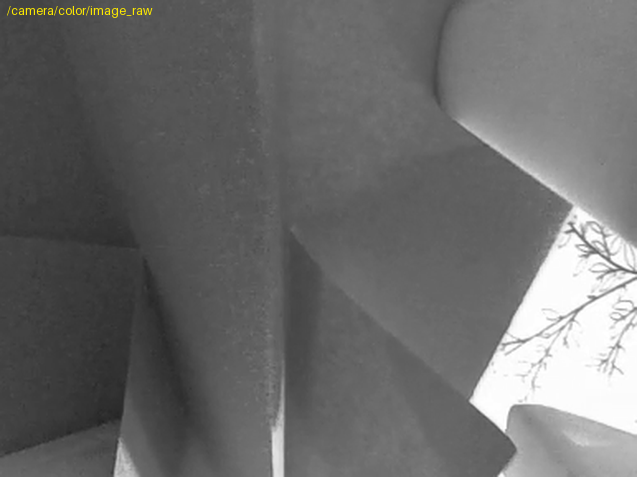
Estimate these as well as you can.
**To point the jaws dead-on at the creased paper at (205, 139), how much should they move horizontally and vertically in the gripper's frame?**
Left: 16 millimetres and up: 45 millimetres.

